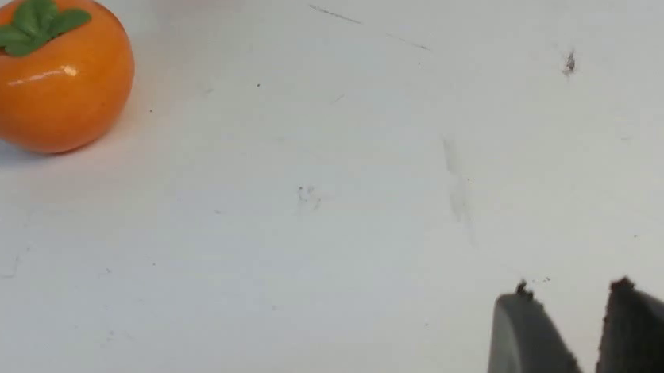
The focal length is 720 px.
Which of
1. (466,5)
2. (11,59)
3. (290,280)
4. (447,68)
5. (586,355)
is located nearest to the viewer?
(586,355)

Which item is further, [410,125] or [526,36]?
[526,36]

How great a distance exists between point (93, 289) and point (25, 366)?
4.0 centimetres

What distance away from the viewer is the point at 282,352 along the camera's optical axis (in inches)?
10.36

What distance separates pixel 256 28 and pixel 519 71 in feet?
0.51

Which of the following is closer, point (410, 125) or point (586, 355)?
point (586, 355)

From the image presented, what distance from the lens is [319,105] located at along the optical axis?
1.200ft

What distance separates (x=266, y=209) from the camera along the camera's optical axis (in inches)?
12.46

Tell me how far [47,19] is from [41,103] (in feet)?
0.16

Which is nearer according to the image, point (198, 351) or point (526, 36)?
point (198, 351)

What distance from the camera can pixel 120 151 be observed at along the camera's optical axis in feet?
1.17

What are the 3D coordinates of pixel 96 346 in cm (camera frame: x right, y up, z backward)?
(-9.0, -6.1, -27.3)

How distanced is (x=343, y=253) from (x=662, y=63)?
0.19 metres

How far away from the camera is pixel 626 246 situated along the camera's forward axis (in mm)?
284

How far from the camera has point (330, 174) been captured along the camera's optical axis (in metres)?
0.33

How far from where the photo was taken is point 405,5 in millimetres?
426

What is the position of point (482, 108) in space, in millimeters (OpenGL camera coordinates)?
(72, 38, -351)

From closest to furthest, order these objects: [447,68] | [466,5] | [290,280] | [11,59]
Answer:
1. [290,280]
2. [11,59]
3. [447,68]
4. [466,5]

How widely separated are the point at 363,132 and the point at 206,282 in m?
0.11

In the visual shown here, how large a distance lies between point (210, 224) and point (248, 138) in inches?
2.27

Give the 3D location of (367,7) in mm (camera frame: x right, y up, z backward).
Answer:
(21, 107, -430)

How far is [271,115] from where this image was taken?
36.4 cm

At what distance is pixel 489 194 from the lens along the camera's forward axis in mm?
309
